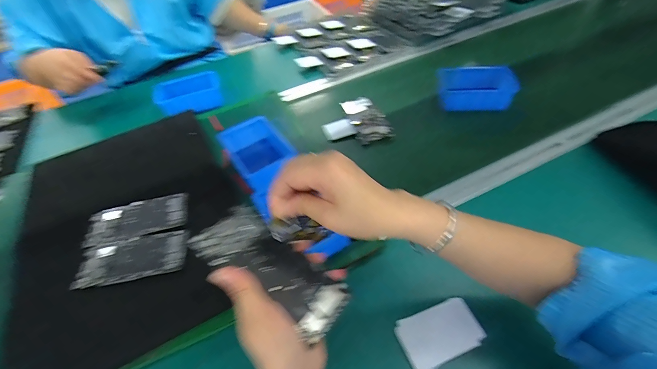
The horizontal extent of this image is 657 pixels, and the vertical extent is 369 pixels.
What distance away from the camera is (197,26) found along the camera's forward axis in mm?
1009

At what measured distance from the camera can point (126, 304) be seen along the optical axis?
46.5 centimetres

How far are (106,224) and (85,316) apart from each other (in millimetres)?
153

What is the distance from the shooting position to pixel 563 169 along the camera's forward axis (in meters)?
0.505

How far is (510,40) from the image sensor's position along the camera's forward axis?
2.622 feet

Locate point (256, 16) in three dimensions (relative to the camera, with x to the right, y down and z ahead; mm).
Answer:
(-258, -605, 1119)

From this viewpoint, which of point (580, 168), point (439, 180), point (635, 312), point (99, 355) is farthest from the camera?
point (439, 180)

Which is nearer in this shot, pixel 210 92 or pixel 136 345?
pixel 136 345

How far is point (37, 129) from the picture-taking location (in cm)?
81.8

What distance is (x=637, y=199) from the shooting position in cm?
49.3

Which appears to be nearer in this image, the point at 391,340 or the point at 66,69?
the point at 391,340

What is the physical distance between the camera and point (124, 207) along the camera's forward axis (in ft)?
1.813

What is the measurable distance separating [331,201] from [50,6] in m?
0.962

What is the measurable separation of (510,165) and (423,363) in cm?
36.7

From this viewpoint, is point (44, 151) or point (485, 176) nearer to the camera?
point (485, 176)

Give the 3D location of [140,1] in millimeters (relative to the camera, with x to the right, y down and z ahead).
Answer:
(-501, -490, 831)

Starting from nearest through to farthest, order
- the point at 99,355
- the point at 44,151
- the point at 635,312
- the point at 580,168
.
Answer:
the point at 635,312, the point at 99,355, the point at 580,168, the point at 44,151

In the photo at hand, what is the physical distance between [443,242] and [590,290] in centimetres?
12.7

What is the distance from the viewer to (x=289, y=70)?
2.939 feet

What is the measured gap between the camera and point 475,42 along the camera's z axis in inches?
32.68

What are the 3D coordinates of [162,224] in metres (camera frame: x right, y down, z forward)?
(-0.275, 0.066, 0.515)

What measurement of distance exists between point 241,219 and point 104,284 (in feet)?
0.931

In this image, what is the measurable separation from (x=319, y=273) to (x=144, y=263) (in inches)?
12.07
